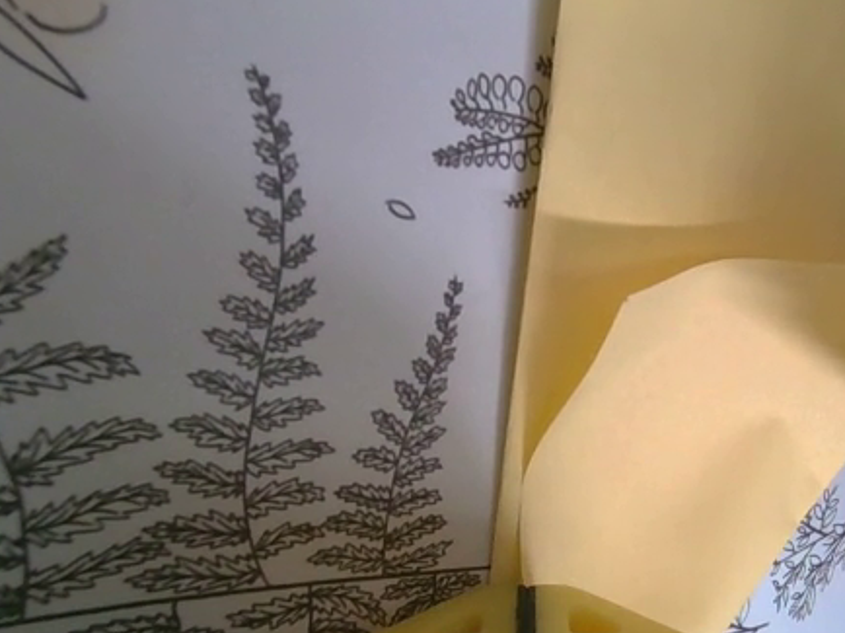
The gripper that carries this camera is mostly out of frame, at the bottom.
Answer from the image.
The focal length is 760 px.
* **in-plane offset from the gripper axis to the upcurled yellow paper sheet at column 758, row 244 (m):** 0.033 right / 0.037 up
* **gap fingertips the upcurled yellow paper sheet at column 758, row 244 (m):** 0.061
